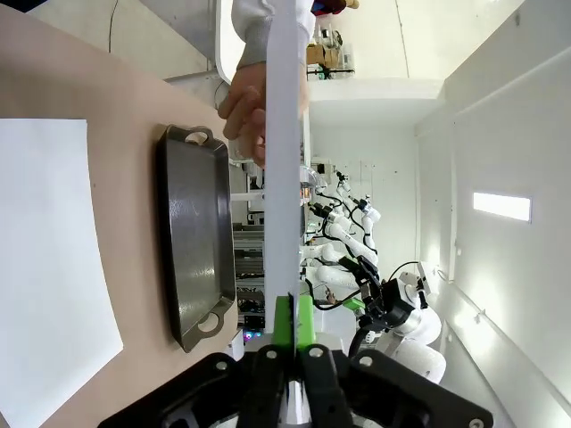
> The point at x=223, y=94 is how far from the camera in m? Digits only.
3.55
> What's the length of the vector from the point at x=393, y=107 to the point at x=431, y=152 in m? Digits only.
0.90
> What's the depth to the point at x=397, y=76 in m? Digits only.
4.56
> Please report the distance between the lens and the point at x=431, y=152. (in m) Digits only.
4.43
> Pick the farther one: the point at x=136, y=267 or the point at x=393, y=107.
point at x=393, y=107
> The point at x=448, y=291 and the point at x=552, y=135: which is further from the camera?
point at x=448, y=291
